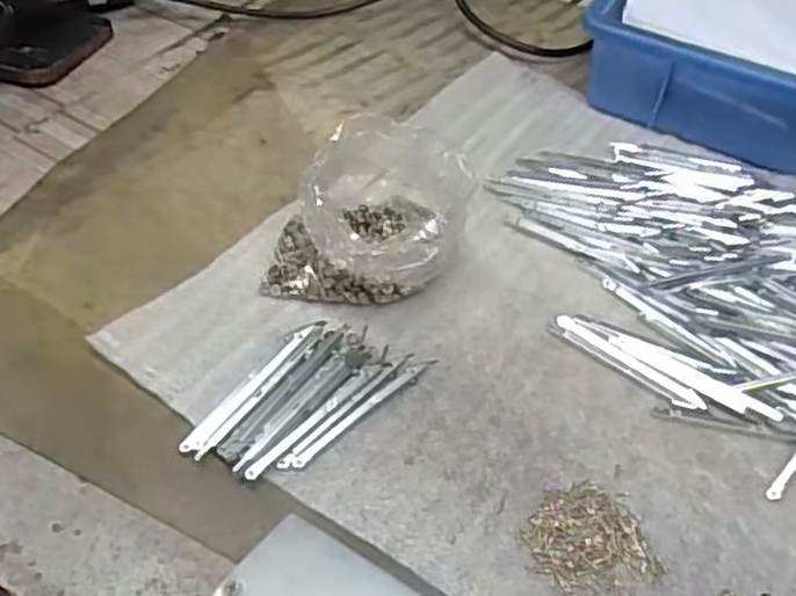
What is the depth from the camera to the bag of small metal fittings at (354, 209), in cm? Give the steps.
Opposite edges: (406, 123), (336, 303)
Physical size parallel to the image plane ≈ 11.0 cm
Size in the image = √((406 - 336)² + (303 - 123)²) = 193 px
Focal length ≈ 800 px
Depth = focal length · physical size / size in the image = 800 · 11.0 / 193 = 45.6 cm
